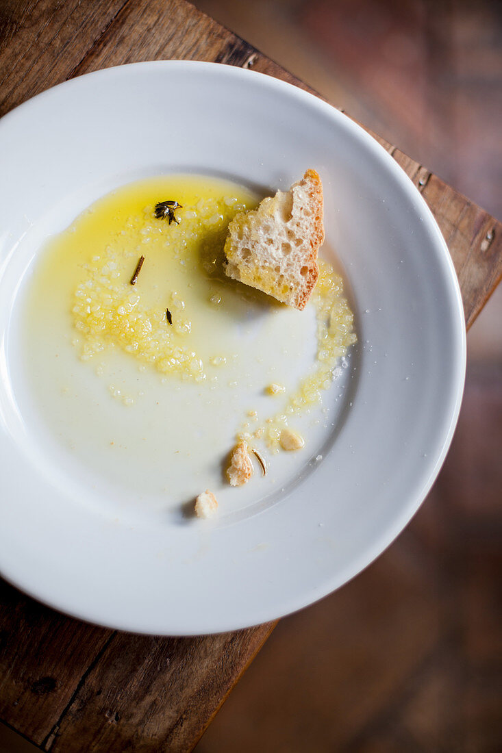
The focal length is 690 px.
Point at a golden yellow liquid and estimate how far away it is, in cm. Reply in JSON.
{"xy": [162, 365], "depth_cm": 31.9}
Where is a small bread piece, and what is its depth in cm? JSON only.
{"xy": [279, 243], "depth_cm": 30.9}
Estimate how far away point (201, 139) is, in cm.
31.6
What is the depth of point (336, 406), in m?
0.323
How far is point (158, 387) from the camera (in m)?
0.320
